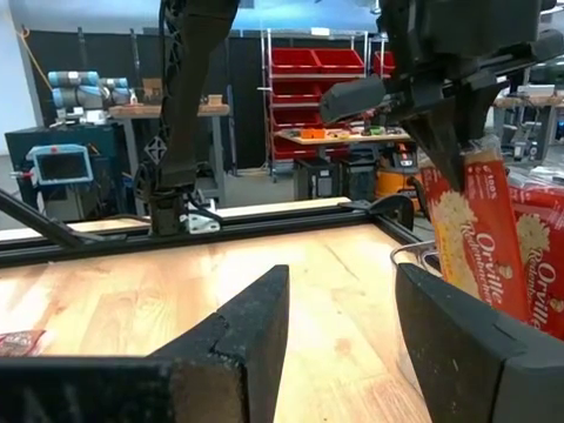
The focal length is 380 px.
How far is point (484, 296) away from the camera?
0.292 meters

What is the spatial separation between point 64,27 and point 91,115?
2.286 meters

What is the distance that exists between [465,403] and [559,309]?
267 millimetres

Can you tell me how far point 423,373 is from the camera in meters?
0.085

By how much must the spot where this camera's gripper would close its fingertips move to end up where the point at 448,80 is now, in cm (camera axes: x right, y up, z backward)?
(10.4, 11.4, -16.0)

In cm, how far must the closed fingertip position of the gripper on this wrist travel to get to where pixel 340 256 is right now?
47.3

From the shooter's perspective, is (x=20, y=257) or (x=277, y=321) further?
(x=20, y=257)

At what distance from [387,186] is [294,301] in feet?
9.187

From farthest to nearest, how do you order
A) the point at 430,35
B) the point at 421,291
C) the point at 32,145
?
1. the point at 32,145
2. the point at 430,35
3. the point at 421,291

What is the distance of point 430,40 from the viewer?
0.822ft

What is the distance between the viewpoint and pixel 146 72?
3970 mm

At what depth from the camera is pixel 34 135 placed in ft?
7.773

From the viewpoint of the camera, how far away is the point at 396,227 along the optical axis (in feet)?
2.083

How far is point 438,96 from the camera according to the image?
25.8 centimetres

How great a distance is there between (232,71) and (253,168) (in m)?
1.112

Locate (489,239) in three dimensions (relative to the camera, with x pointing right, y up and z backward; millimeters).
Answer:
(158, -21, -278)

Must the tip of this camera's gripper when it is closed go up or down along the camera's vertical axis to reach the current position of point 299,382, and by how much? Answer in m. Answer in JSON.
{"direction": "down", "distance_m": 0.130}

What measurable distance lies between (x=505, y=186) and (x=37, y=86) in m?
4.986

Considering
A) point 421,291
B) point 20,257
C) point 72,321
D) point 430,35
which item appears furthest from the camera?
point 20,257

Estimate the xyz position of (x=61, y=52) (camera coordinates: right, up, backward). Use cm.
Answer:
(-213.7, 155.1, -381.6)

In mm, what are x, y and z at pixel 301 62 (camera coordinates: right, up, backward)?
(221, 1641, -4194)

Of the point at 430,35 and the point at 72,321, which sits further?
the point at 72,321

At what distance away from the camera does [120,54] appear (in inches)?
152.78

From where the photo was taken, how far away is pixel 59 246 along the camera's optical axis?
60.1 cm

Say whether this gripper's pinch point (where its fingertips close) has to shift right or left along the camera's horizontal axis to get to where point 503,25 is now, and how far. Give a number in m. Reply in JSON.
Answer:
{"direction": "right", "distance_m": 0.109}

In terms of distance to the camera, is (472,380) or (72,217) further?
(72,217)

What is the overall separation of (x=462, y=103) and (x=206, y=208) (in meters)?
0.520
